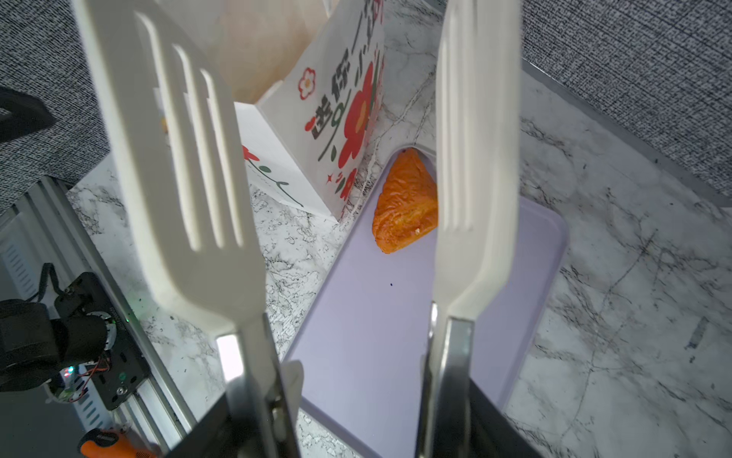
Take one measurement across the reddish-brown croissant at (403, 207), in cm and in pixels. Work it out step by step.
Real size ≈ 9.0 cm
Edges: (386, 178), (420, 237)
Apparent size = √((420 - 386)² + (237 - 178)²) = 68 px
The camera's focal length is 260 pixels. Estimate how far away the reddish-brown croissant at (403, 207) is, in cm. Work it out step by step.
Depth = focal length × real size / apparent size = 260 × 9.0 / 68 = 34.4 cm
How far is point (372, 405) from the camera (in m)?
0.335
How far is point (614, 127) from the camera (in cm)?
38.9
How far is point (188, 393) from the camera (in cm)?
36.8
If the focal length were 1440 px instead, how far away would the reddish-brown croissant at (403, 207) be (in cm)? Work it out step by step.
Depth = focal length × real size / apparent size = 1440 × 9.0 / 68 = 190.6 cm
